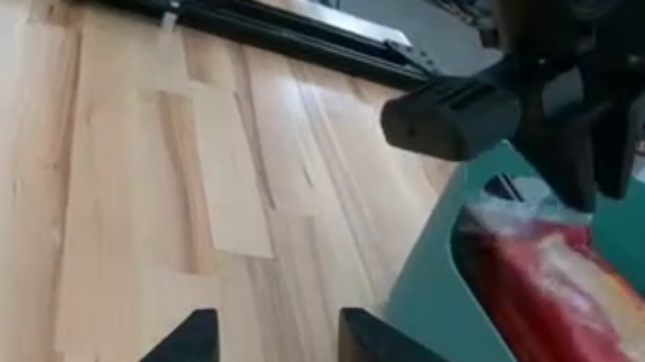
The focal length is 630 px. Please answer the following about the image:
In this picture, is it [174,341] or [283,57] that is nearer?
[174,341]

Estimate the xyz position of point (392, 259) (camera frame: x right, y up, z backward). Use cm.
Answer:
(4.9, -5.8, -46.8)

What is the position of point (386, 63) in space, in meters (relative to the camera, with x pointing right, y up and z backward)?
(0.067, 0.128, -0.720)

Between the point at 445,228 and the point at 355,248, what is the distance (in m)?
0.11

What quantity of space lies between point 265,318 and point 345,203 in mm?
158

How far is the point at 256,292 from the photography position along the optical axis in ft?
1.23

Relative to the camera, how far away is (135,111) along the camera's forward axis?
0.46 meters

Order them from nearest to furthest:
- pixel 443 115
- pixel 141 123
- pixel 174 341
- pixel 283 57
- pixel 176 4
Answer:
pixel 174 341 → pixel 443 115 → pixel 141 123 → pixel 176 4 → pixel 283 57

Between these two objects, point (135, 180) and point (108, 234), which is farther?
point (135, 180)

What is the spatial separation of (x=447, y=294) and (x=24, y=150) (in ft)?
0.88

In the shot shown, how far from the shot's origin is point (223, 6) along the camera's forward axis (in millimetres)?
654

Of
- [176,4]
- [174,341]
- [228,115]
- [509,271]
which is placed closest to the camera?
[174,341]

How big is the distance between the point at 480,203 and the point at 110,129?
25.3 centimetres

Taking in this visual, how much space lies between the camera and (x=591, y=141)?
344 mm

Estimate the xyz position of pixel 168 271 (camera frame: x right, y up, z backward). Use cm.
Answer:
(-9.0, -5.2, -35.5)

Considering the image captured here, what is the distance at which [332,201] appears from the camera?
0.49 metres

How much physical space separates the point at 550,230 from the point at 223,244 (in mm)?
202

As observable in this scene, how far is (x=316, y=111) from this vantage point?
595 millimetres

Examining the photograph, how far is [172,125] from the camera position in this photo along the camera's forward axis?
0.47 metres

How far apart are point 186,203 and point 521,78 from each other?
8.66 inches

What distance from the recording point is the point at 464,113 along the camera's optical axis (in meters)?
0.26

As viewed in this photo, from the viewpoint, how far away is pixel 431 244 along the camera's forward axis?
1.208 ft

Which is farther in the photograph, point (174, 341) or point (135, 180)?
point (135, 180)
